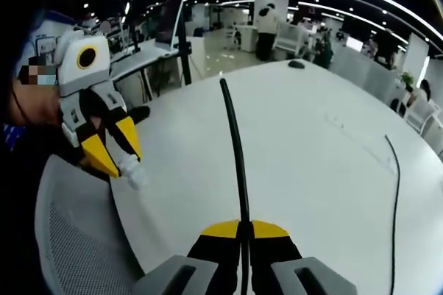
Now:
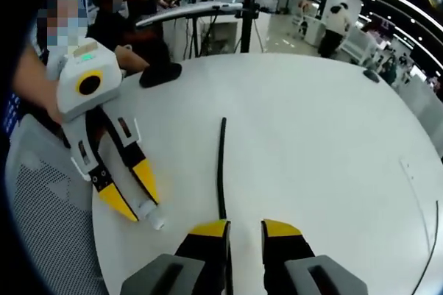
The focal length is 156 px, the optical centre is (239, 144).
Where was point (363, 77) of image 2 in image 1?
[290, 69]
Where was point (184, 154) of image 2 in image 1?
[170, 157]
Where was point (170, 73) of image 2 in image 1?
[139, 115]
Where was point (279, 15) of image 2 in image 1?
[213, 31]
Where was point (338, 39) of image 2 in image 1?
[272, 38]
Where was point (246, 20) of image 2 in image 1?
[184, 58]
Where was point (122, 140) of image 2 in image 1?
moved
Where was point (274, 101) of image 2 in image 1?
[215, 113]
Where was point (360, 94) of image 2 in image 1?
[283, 84]
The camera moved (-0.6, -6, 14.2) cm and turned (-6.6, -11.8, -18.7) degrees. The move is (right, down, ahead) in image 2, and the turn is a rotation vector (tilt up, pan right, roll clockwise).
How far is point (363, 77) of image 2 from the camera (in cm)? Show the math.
In image 1: (290, 69)
Lens distortion: too large to triangulate
Depth ≈ 46.7 cm
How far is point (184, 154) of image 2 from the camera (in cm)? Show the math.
In image 1: (170, 157)
Lens distortion: too large to triangulate
Depth ≈ 19.6 cm
